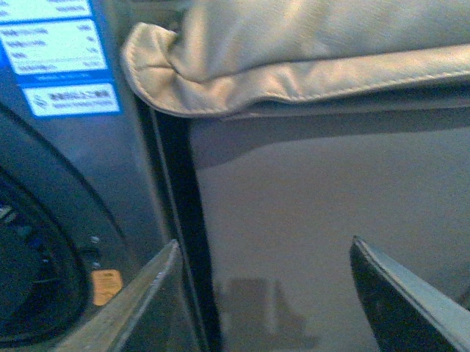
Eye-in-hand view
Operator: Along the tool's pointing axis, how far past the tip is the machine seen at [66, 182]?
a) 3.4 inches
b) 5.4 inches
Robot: b
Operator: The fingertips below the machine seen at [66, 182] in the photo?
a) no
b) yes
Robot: b
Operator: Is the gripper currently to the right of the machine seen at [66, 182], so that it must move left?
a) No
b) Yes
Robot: b
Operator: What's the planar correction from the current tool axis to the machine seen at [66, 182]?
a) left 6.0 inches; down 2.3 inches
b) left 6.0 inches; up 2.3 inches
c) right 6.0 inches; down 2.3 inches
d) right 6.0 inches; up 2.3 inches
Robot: a
